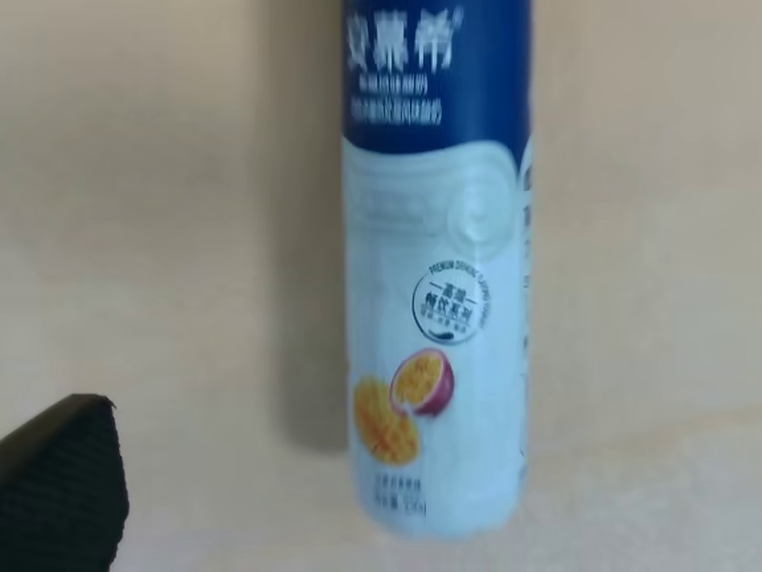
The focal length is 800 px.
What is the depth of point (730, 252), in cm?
24.3
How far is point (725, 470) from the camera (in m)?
0.262
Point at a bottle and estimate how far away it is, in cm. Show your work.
Location: (437, 148)
Edges: (345, 237), (529, 237)
Span in pixels = 529 - 345 = 184 px
True span ~ 4.5 cm
Distance from the camera = focal length * true span / span in pixels = 800 * 4.5 / 184 = 19.6 cm
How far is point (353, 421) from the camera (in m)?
0.211
